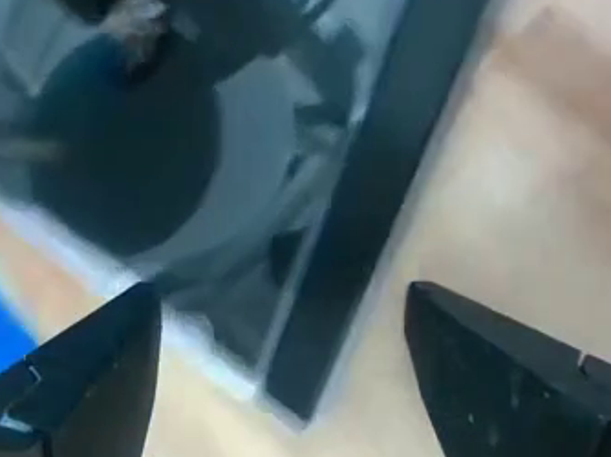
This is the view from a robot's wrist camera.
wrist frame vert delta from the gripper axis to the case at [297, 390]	down: 0.027 m
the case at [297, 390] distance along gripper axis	0.015 m
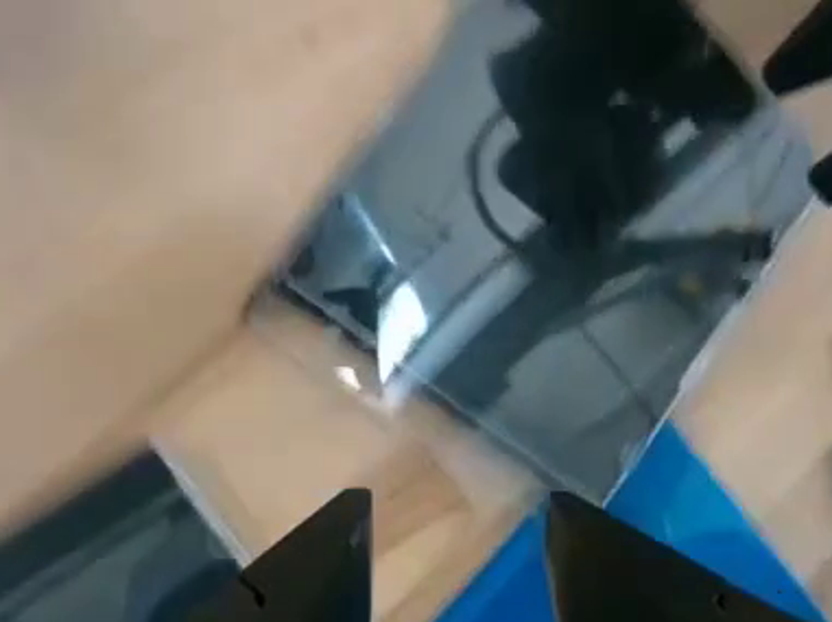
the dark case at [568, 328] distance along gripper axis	0.116 m
